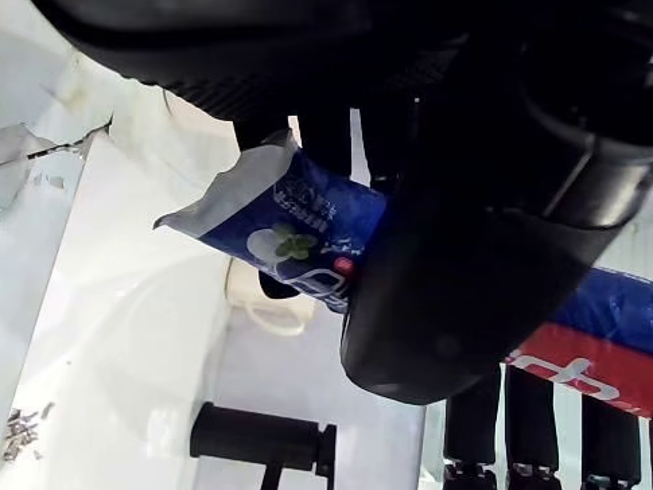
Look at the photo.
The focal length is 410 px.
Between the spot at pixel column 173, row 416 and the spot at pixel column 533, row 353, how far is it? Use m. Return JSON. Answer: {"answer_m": 0.476}
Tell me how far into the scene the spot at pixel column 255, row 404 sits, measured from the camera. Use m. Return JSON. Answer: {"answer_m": 0.555}
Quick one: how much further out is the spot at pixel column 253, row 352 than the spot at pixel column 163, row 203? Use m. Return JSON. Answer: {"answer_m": 0.240}
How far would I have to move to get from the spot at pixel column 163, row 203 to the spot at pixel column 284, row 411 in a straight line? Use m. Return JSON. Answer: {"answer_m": 0.347}
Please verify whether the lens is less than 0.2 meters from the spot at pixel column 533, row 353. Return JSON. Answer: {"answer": true}
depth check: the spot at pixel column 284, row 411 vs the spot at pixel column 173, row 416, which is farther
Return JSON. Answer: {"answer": "spot at pixel column 284, row 411"}
